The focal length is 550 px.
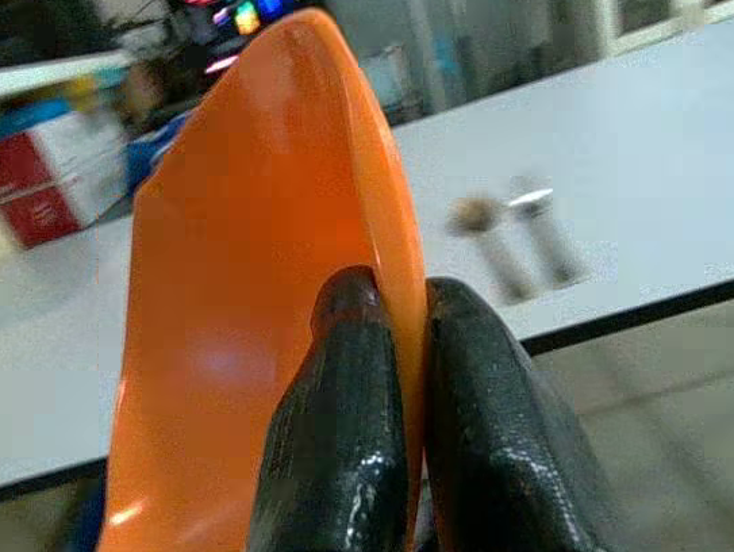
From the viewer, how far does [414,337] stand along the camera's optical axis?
76mm

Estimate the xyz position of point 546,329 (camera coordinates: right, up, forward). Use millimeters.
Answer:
(113, -33, 344)

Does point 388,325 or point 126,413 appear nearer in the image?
point 388,325

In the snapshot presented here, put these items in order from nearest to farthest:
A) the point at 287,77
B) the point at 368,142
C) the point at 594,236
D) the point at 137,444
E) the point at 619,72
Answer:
1. the point at 368,142
2. the point at 287,77
3. the point at 137,444
4. the point at 594,236
5. the point at 619,72

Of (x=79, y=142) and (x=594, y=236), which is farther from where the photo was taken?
(x=79, y=142)

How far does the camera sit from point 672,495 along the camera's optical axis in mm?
926

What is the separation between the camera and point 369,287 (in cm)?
7.9

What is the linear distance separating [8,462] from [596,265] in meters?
0.452

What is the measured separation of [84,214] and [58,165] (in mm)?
103

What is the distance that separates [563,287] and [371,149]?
1.061 ft

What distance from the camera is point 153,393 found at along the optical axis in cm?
22.3

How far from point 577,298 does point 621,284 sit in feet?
0.094

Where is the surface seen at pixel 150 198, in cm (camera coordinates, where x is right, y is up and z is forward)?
(-8.6, 3.1, 21.4)

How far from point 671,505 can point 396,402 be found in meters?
1.050

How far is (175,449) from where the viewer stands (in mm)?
217

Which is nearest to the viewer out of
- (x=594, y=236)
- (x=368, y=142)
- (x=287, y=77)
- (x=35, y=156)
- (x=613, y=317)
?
(x=368, y=142)

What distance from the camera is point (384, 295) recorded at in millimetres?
78

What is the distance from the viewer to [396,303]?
0.253 ft

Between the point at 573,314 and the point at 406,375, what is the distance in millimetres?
301

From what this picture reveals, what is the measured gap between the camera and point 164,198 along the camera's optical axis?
21.3 centimetres

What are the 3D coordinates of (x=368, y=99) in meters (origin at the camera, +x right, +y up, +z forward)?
(0.000, 0.029, 0.089)

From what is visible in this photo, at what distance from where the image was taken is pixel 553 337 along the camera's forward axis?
341 millimetres

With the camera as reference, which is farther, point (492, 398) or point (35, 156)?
point (35, 156)
